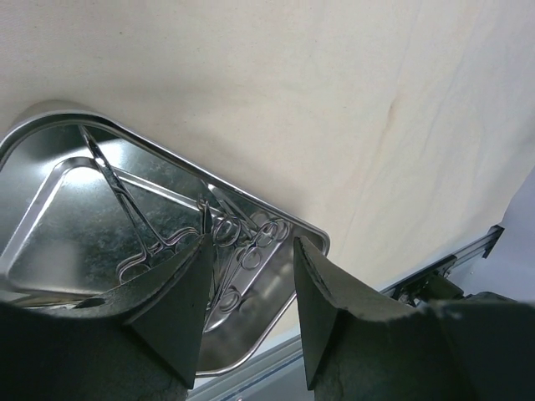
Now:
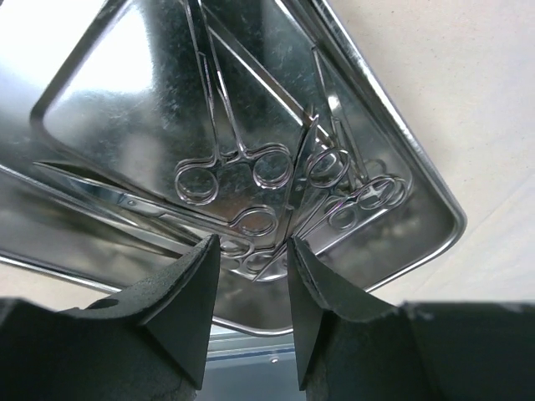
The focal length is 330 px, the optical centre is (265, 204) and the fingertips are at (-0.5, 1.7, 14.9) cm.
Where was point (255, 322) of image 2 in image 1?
[216, 365]
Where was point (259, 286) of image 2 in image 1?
[209, 335]
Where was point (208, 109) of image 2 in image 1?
[131, 224]
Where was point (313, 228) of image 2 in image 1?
[233, 275]
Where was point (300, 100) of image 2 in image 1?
[192, 196]
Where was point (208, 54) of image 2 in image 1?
[122, 192]
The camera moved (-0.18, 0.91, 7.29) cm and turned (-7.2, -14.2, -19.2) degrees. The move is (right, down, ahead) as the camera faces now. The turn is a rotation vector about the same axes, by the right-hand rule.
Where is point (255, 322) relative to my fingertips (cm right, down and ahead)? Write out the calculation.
In image 1: (216, 365)
Lens distortion: small
With the camera's turn undone = (216, 365) rotated by (7.2, 14.2, 19.2) degrees = (257, 304)
Parallax in y = 304 - 322 = -18 px
Pixels from centre = 304 - 204 = 100 px
Depth = (focal length × move down - pixels from centre × move ahead) / parallax = (330 × 0.91 - 100 × 7.29) / (-18) = (300.3 - 729) / (-18) = -428.7 / (-18) = 23.8 cm
Right of the camera = (x - centre x) × depth / focal length = (255 - 265) × 23.8 / 330 = -0.7 cm
Down from the camera = (y - centre y) × depth / focal length = (322 - 204) × 23.8 / 330 = 8.5 cm
Offset = (right, down, depth) - fingertips = (-0.7, 8.5, 23.8) - (-0.5, 1.7, 14.9) = (-0.2, 6.8, 8.9) cm
Would the fingertips close on that exact spot? no
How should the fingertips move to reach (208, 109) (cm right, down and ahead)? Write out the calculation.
In image 1: (131, 224)
Lens distortion: small
With the camera's turn undone = (131, 224) rotated by (7.2, 14.2, 19.2) degrees = (225, 154)
Parallax in y = 154 - 109 = 45 px
Pixels from centre = 154 - 204 = -50 px
Depth = (focal length × move down - pixels from centre × move ahead) / parallax = (330 × 0.91 - (-50) × 7.29) / 45 = (300.3 - (-364.5)) / 45 = 664.8 / 45 = 14.8 cm
Right of the camera = (x - centre x) × depth / focal length = (208 - 265) × 14.8 / 330 = -2.6 cm
Down from the camera = (y - centre y) × depth / focal length = (109 - 204) × 14.8 / 330 = -4.3 cm
Offset = (right, down, depth) - fingertips = (-2.6, -4.3, 14.8) - (-0.5, 1.7, 14.9) = (-2.1, -6.0, -0.1) cm
Would the fingertips close on that exact spot? no
